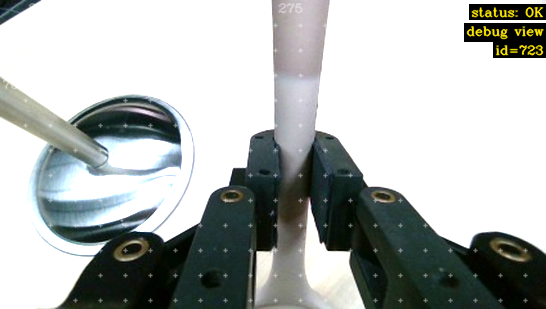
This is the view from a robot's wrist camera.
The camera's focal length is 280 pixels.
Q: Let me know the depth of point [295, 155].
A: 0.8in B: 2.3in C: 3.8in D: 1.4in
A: C
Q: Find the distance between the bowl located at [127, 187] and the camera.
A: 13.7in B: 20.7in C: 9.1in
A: C
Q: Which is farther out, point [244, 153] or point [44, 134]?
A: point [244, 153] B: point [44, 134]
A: A
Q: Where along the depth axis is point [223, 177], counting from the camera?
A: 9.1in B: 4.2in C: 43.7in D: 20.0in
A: A
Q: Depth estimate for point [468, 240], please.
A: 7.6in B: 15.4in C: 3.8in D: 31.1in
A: A
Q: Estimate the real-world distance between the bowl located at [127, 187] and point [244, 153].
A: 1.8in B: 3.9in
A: B
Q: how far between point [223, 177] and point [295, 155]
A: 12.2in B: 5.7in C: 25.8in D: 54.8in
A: B
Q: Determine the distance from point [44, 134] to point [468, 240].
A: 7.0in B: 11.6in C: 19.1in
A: B
